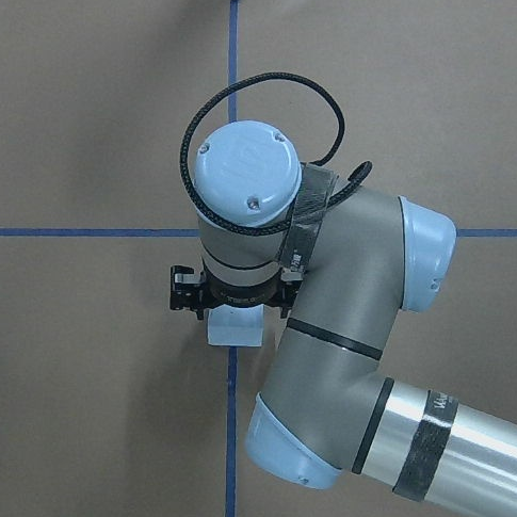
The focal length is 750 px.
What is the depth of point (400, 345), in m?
0.855
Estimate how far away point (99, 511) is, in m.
0.783
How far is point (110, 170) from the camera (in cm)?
93.0
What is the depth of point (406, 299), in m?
0.538
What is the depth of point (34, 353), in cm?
84.6
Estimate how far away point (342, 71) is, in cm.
98.4
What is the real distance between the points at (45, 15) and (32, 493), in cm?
64.4
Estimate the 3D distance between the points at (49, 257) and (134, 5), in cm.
39.0
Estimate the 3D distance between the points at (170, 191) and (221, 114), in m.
0.130
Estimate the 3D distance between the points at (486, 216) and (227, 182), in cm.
50.4
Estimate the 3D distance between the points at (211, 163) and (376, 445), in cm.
22.6
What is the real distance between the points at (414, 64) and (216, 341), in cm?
46.9
